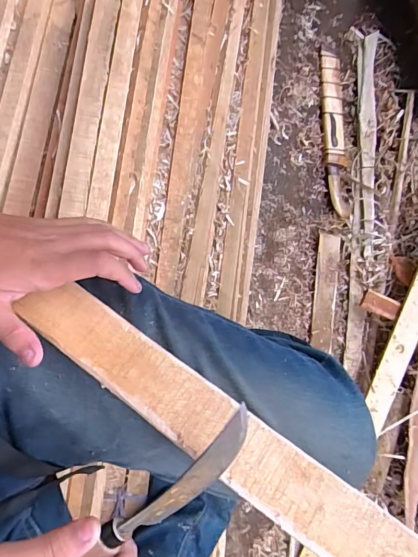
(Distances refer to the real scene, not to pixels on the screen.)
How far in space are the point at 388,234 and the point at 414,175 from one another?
186 millimetres

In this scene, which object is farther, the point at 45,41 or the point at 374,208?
the point at 374,208

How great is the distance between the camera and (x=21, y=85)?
591mm

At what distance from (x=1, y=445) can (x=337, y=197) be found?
3.032 feet

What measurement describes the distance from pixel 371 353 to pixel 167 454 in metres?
0.795

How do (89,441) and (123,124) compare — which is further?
(123,124)

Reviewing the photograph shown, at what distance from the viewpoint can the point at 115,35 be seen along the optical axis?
1.873ft

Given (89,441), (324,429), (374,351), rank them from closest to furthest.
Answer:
(324,429)
(89,441)
(374,351)

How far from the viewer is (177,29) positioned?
2.339 ft

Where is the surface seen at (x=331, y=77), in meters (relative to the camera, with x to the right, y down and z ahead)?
(0.332, -0.545, 1.093)

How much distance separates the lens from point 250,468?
0.845 feet

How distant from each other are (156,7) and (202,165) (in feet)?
0.810

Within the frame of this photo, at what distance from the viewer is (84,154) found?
0.543 meters

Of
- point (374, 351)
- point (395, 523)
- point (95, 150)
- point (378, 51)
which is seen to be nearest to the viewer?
point (395, 523)

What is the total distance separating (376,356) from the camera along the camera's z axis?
3.168ft

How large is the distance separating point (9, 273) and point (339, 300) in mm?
860

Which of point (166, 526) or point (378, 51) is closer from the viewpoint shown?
point (166, 526)

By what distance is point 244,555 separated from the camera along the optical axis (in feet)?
2.788

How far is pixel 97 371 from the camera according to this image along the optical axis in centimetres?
28.8

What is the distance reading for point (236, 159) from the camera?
795 millimetres

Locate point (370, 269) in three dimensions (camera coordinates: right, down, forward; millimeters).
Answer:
(396, -21, 988)

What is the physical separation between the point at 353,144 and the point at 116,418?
101.2 cm

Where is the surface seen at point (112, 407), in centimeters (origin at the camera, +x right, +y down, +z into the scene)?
(-7.2, 9.6, 29.9)
